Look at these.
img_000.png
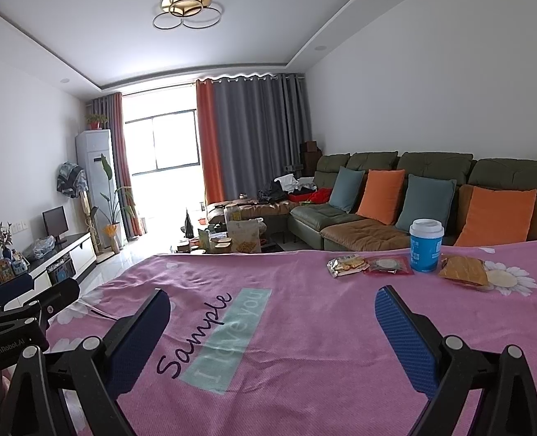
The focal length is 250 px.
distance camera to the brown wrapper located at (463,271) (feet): 0.9
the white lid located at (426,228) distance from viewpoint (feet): 1.0
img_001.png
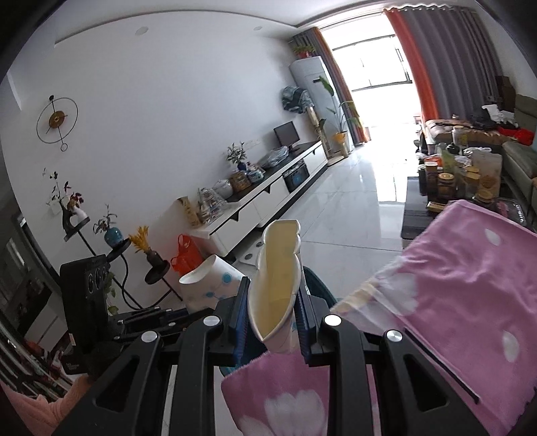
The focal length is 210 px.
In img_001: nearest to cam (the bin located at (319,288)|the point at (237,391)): point at (237,391)
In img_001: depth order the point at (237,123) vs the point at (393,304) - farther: point at (237,123)
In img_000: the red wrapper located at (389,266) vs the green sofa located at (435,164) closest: red wrapper
